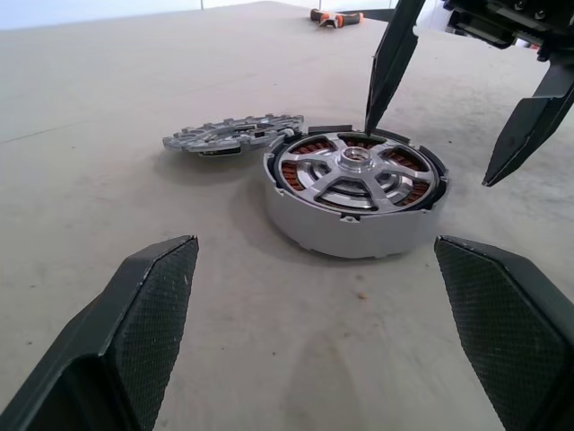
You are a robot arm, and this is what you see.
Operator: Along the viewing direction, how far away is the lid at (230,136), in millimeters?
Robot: about 218 mm
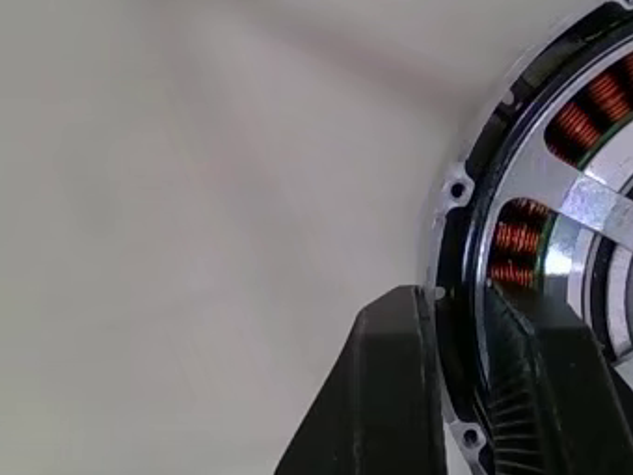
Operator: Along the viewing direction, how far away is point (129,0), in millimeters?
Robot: about 141 mm
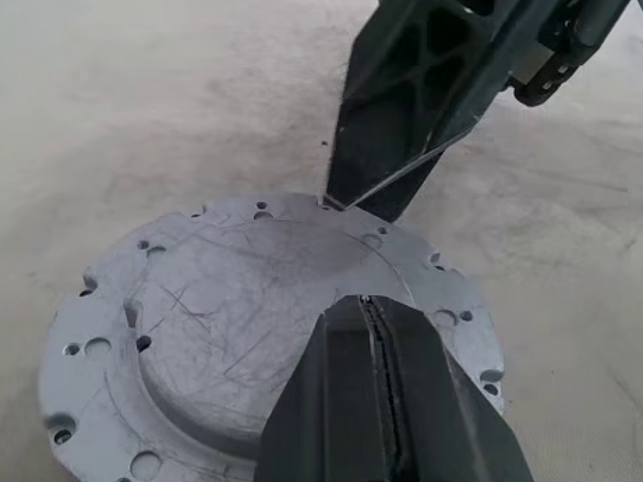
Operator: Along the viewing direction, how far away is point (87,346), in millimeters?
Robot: about 104 mm
